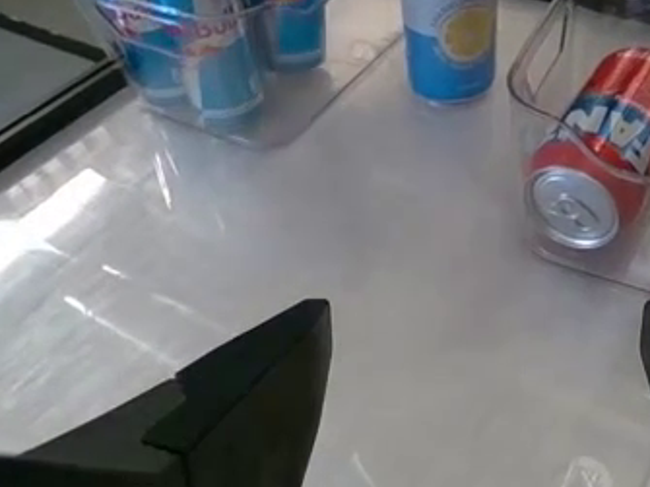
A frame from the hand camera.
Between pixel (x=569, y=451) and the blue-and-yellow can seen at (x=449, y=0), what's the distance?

about 0.278 m

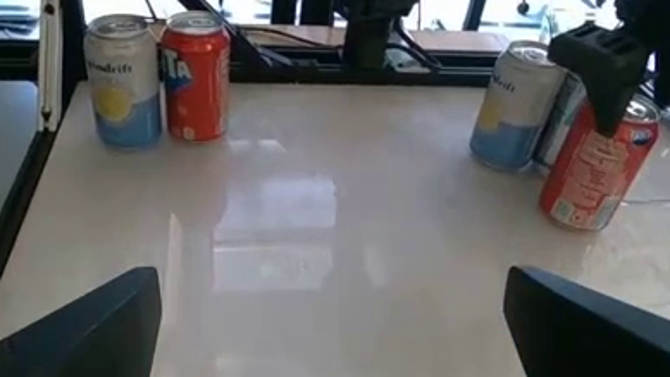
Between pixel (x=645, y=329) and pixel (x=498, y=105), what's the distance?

about 0.521 m

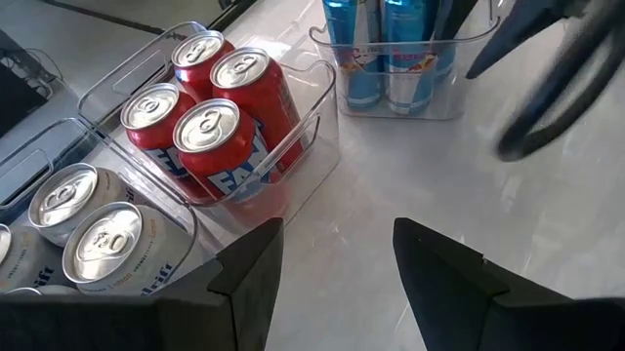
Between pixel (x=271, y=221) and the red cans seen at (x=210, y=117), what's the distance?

about 0.169 m

